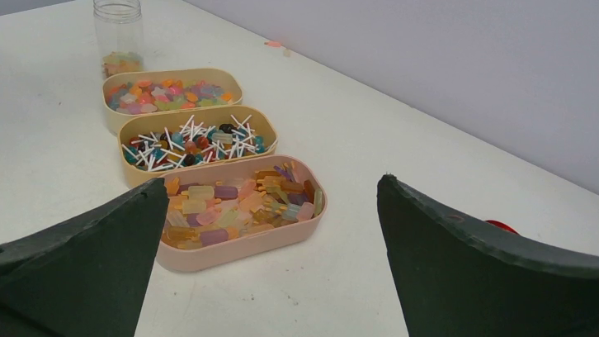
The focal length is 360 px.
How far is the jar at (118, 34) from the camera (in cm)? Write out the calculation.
Real size ≈ 6.3 cm
Endpoints: (96, 37), (142, 32)
Size in the image = √((142 - 96)² + (37 - 32)²) = 46 px
Depth = focal length · real size / size in the image = 360 · 6.3 / 46 = 49.3 cm
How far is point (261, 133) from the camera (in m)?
0.487
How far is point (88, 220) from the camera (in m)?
0.096
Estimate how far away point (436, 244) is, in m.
0.096
